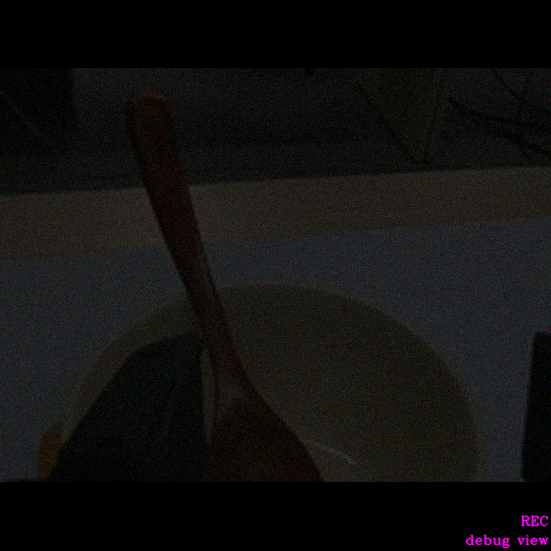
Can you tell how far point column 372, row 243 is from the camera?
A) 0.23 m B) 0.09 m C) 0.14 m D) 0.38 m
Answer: D)
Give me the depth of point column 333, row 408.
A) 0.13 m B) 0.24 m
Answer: B)
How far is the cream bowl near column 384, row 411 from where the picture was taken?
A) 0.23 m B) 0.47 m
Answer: A)
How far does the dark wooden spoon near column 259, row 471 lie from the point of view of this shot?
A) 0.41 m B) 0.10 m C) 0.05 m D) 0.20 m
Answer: D)
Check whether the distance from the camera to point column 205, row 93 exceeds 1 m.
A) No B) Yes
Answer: B)
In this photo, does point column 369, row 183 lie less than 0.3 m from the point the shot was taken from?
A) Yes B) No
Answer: B)
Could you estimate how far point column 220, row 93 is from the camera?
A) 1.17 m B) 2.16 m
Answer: B)
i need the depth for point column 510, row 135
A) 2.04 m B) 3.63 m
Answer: A)
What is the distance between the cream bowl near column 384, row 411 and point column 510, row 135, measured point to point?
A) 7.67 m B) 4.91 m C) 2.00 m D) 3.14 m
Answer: C)
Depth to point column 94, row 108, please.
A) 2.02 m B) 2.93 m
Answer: A)
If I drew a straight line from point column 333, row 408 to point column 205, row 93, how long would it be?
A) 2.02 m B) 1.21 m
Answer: A)
